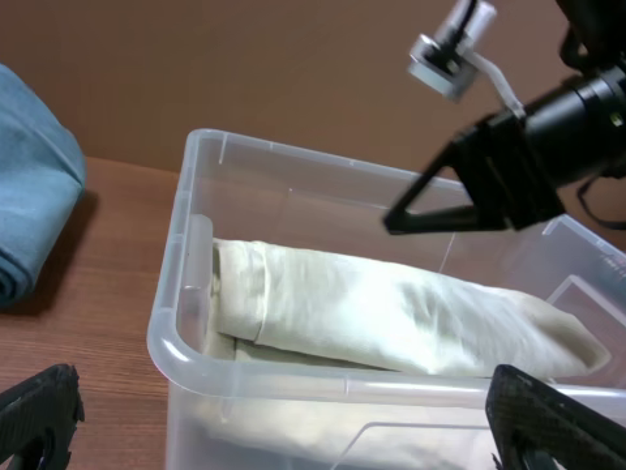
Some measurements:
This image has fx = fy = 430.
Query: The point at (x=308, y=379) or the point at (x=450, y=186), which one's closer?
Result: the point at (x=308, y=379)
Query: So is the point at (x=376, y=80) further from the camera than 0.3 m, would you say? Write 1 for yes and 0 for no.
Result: 1
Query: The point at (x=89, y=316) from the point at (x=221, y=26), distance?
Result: 0.368 m
